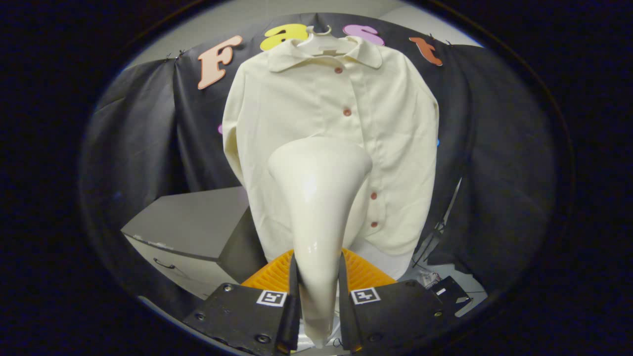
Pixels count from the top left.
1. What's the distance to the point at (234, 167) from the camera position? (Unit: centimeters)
Around 28.2 cm
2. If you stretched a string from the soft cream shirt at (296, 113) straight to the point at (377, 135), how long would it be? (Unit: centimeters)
Around 13.9 cm
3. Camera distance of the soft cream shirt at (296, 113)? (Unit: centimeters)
Around 23.2 cm
